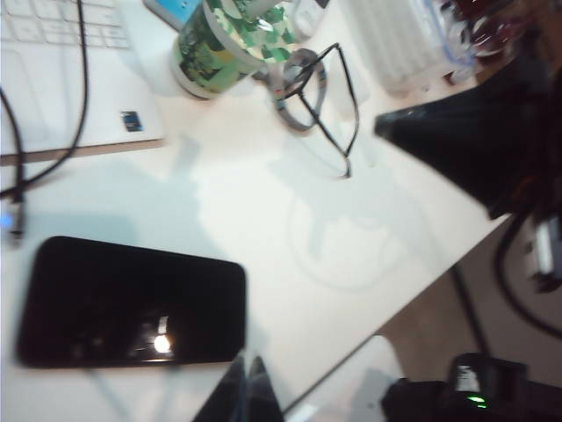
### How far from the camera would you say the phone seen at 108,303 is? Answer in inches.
The depth is 10.5 in.

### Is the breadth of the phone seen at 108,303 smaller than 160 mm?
Yep

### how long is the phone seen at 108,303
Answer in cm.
I make the phone seen at 108,303 about 15.7 cm.

